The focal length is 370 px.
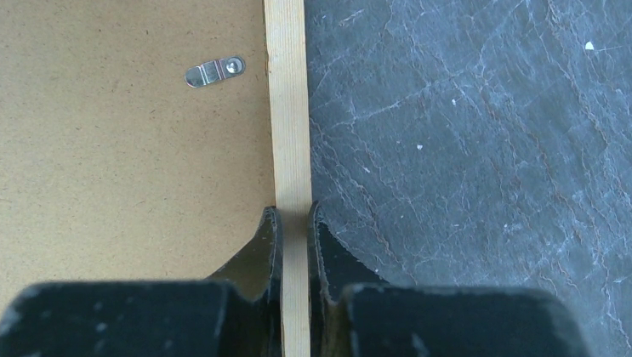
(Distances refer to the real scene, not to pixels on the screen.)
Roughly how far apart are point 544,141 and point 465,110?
0.152 ft

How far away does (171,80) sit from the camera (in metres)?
0.138

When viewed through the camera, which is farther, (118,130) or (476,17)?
(476,17)

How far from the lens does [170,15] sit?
134mm

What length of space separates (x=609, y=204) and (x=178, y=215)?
0.217 meters

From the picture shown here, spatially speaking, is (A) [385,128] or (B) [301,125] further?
(A) [385,128]

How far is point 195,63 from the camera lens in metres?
0.138

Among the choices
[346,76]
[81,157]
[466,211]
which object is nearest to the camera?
[81,157]

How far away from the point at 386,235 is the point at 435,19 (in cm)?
10.1

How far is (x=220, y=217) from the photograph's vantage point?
0.497 ft

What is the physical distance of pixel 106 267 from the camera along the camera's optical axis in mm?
146

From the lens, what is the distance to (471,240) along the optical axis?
7.34 inches

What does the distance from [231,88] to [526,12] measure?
0.138 metres

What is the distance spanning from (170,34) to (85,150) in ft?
0.179

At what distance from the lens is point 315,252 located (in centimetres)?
9.5

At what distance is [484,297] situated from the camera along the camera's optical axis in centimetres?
3.4

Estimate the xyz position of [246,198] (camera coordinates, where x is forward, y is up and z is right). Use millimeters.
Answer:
(152, -8, -29)

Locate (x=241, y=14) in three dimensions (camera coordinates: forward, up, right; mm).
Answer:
(139, 63, -29)

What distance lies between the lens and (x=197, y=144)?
5.68 inches

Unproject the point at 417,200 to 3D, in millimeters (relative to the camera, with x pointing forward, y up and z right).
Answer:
(177, -10, 48)

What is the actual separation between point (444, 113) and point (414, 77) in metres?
0.022

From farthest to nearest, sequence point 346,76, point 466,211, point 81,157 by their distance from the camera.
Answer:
point 466,211 > point 346,76 > point 81,157

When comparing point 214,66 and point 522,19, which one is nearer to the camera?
point 214,66
